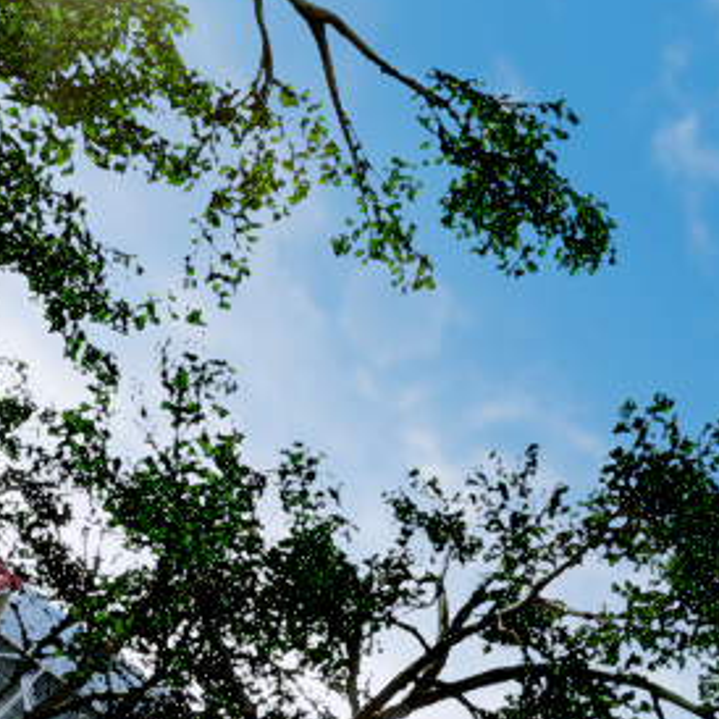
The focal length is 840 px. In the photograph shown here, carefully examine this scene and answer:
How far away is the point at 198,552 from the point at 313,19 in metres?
13.7

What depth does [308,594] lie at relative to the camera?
15440 millimetres

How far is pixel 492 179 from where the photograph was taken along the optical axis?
2041cm

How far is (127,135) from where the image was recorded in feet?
47.2

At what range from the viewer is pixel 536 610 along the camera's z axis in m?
16.8

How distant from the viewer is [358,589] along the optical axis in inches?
600

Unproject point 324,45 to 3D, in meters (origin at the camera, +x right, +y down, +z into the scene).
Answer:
(-0.57, -7.09, 20.18)

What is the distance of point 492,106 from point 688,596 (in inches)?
738

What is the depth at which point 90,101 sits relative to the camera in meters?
13.6

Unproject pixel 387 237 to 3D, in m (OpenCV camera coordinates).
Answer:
(0.88, -2.91, 20.98)

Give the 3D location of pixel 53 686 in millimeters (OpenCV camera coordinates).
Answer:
(-18224, 20365, 53759)

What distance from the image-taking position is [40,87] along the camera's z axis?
12600 mm

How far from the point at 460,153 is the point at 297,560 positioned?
1161cm

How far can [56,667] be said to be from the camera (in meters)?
54.0

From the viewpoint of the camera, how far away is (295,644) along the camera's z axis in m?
15.1
